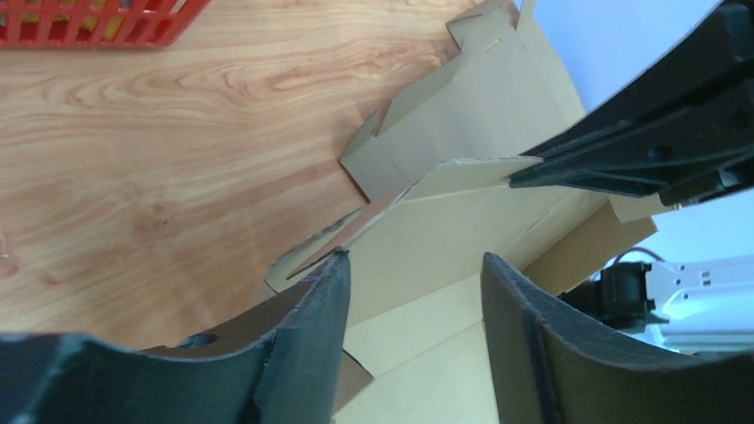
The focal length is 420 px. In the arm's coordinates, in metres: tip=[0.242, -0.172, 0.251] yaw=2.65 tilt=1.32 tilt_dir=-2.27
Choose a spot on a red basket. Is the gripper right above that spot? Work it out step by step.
Red basket: at (64, 10)
Going straight down, the gripper lands at: (222, 315)
Offset right in the image ~ -0.137 m
Offset up in the image ~ 0.160 m
Image right, in the arm's axes = (cos(yaw), sin(yaw)) = (cos(2.65), sin(2.65)) = (-0.882, 0.472)
Image up, in the arm's axes = (-sin(yaw), cos(yaw)) = (-0.472, -0.882)
Move = offset right * image right + offset up * image up = -0.137 * (-0.882, 0.472) + 0.160 * (-0.472, -0.882) = (0.045, -0.206) m
New position = tip + move = (0.242, -0.172) + (0.045, -0.206) = (0.287, -0.378) m
Length of the move = sqrt(0.045**2 + (-0.206)**2) = 0.211 m
Lined up (within 0.02 m)? 0.211 >= 0.02, so no
